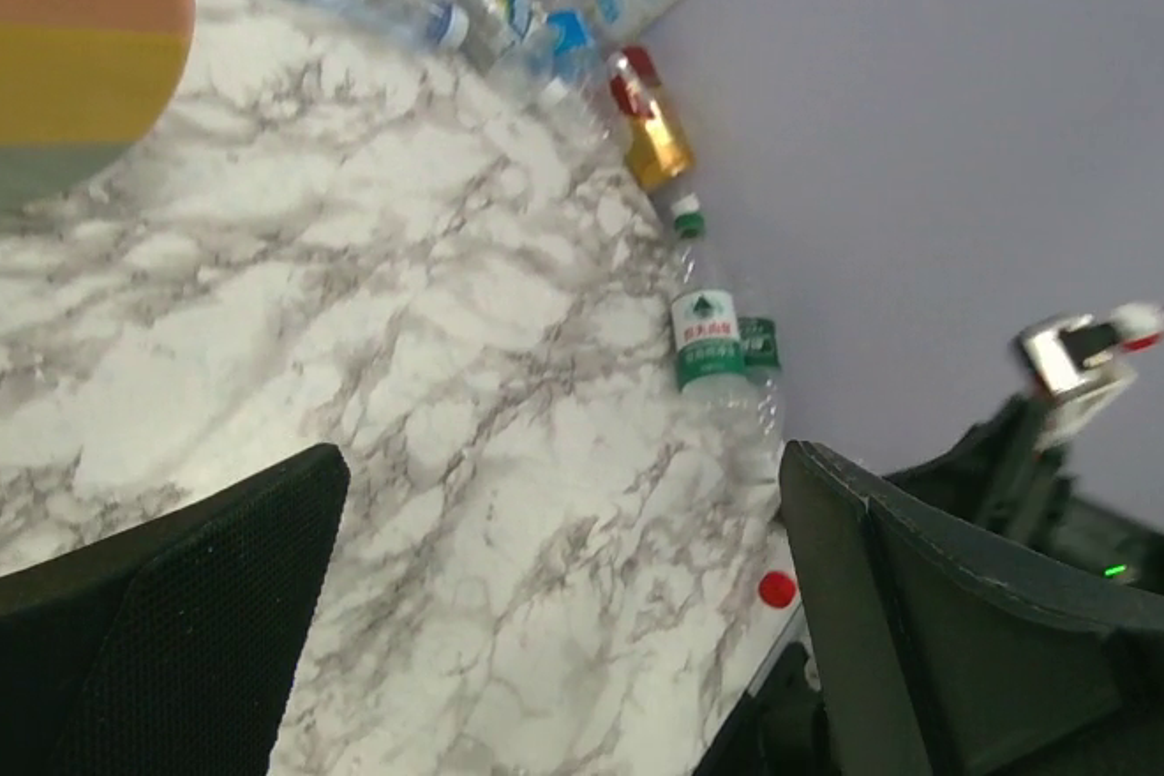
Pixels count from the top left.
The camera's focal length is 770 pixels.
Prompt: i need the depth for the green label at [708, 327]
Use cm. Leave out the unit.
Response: 73.5

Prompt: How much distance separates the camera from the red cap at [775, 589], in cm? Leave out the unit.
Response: 69.2

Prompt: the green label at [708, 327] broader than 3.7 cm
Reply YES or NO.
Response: YES

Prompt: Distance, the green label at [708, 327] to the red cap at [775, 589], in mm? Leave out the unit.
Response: 250

